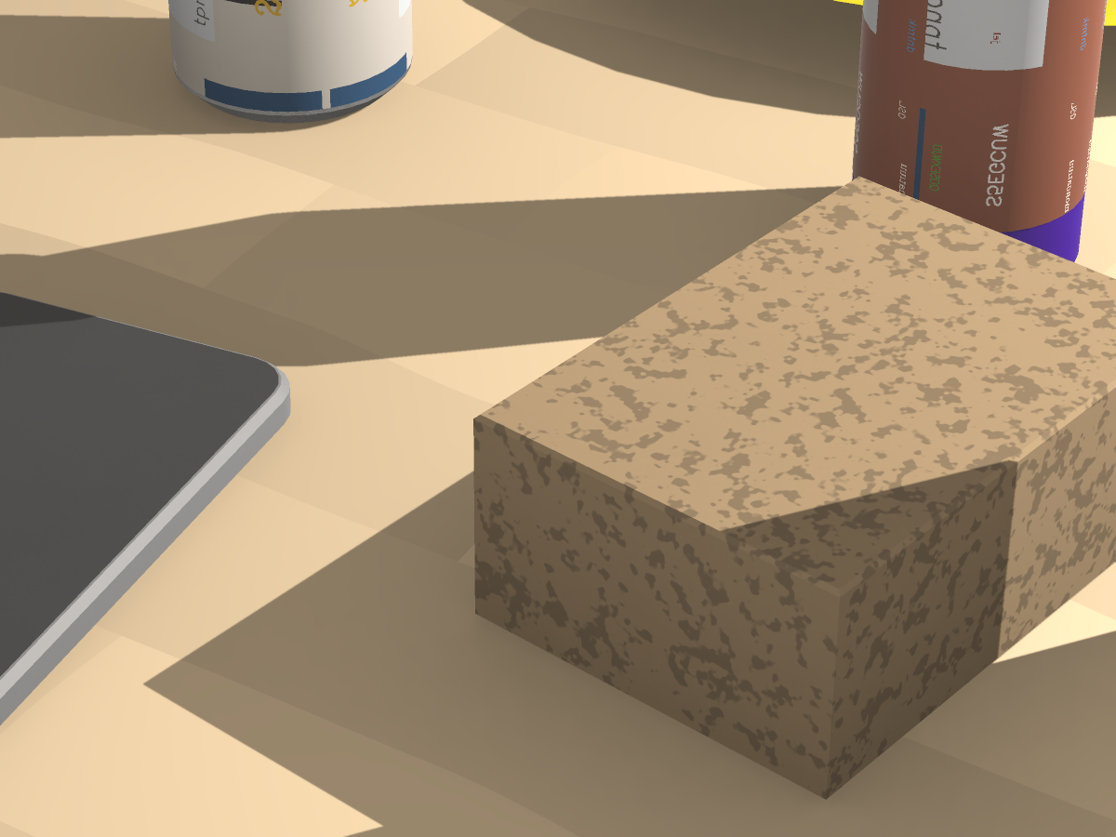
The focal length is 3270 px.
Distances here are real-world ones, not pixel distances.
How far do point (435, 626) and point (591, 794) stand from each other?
2.02 inches

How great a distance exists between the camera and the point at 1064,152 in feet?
2.097

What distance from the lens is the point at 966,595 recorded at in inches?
21.02

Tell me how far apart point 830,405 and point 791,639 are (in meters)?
0.049

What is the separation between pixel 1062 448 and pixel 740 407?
5.4 cm

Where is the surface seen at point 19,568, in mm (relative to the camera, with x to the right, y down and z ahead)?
(-92, 26, 559)

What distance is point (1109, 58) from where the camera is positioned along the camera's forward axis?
73.7 cm

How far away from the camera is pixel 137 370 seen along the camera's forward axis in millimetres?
611

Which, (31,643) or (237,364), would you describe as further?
(237,364)

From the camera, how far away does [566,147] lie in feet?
2.300

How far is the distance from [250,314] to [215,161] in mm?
63

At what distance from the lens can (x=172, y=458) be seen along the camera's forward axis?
0.587 m

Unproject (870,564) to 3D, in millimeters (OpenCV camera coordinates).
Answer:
(48, 22, 505)

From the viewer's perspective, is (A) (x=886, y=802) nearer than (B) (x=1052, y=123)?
Yes

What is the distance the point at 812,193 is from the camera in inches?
26.97

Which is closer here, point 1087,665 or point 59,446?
point 1087,665

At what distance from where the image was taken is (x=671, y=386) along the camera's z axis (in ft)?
1.794
